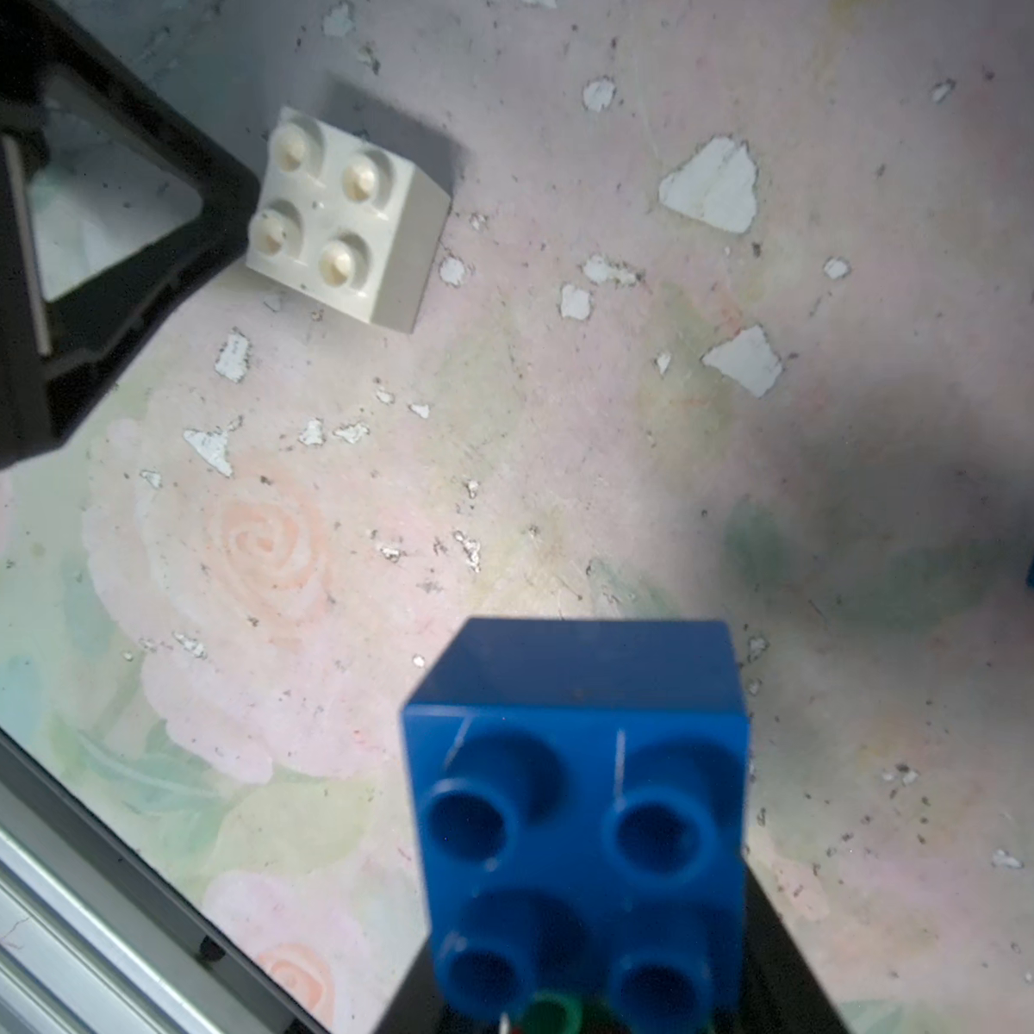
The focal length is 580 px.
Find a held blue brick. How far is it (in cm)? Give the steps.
Position in the image: (576, 805)
Opposite edges: (415, 824), (743, 829)
Size in the image = sqrt((743 - 415)**2 + (829 - 824)**2) = 328 px
True size ~ 3.2 cm
Depth = focal length * true size / size in the image = 580 * 3.2 / 328 = 5.7 cm
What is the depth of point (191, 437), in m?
0.161
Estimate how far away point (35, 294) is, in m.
0.086
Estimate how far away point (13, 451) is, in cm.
9.0
